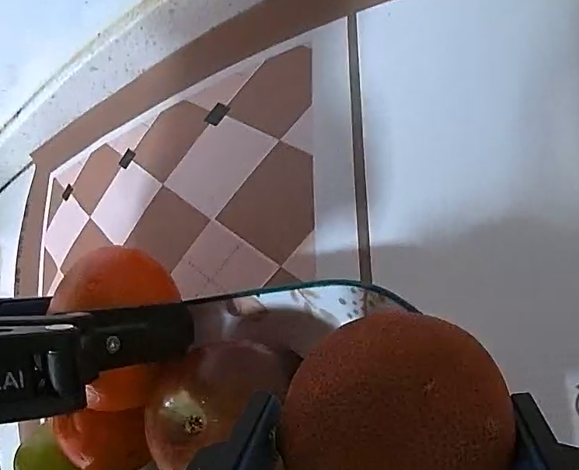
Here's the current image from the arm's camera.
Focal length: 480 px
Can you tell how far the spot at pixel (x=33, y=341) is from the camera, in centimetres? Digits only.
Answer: 10
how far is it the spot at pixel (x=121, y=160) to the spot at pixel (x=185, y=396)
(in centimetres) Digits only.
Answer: 21
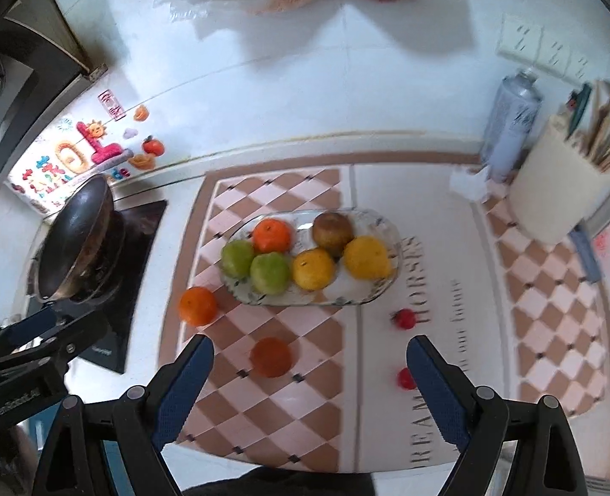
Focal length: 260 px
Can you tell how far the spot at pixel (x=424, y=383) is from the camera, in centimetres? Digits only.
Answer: 9
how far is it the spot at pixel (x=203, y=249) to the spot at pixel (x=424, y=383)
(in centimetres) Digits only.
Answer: 45
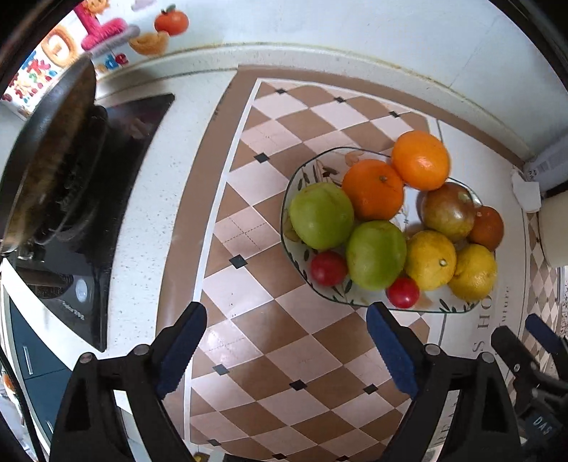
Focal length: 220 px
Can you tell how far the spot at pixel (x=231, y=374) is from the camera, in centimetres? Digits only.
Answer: 19
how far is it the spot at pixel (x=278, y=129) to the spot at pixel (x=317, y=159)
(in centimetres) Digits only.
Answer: 8
